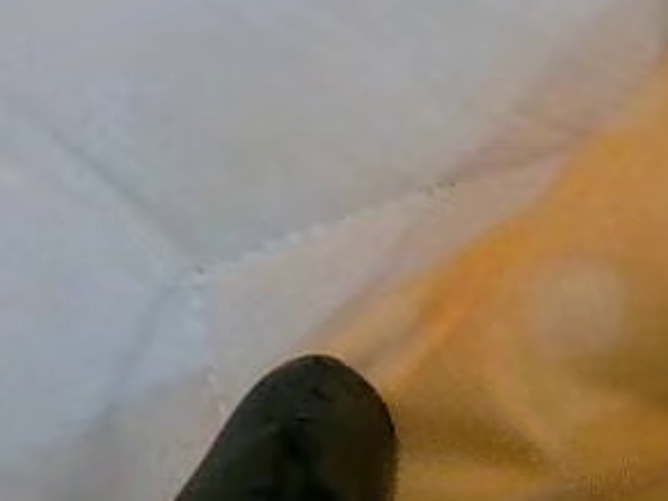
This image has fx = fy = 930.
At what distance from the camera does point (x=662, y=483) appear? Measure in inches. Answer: 3.7 in
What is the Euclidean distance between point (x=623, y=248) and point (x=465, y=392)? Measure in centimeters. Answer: 2.2 cm
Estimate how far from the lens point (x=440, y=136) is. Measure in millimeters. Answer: 107 mm
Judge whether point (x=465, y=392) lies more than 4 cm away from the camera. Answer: yes
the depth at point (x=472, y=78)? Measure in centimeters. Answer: 10.9 cm
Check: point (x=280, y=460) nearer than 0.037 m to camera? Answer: no
